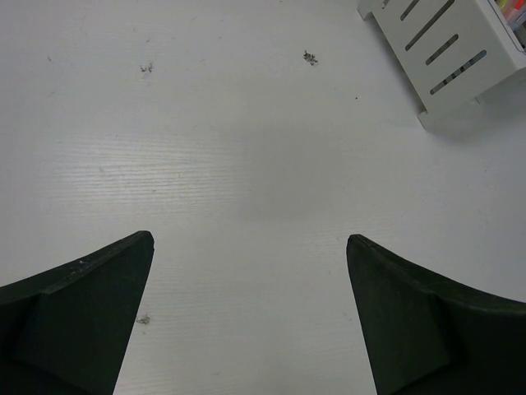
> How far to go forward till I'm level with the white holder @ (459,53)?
About 25.0 cm.
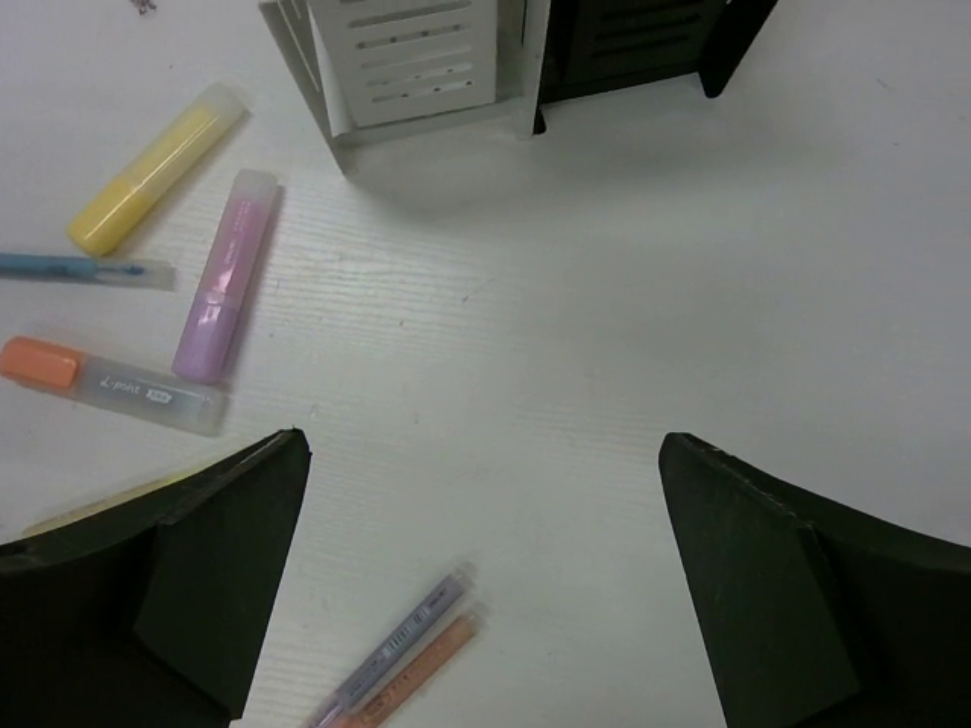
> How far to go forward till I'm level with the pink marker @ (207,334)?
About 12.5 cm.
